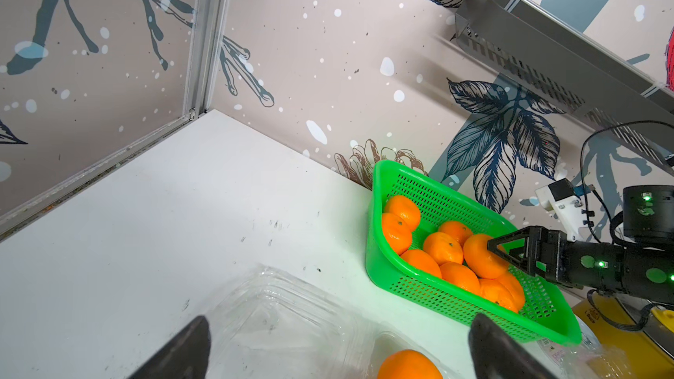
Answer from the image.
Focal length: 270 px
| approach-axis distance from the jaw tips to the basket located at (524, 327) | 18.3 centimetres. |
| the basket located at (524, 327) above/below tool axis (wrist cam) | Down 26.4 centimetres. |
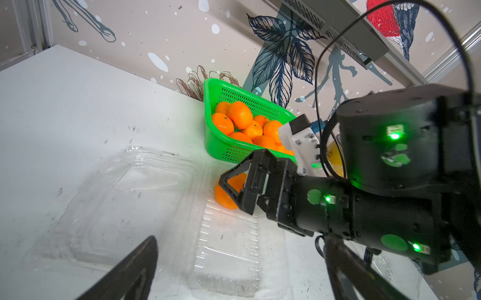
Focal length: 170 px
| approach-axis distance from the jaw tips to the green basket located at (224, 148) | 28.5 centimetres. |
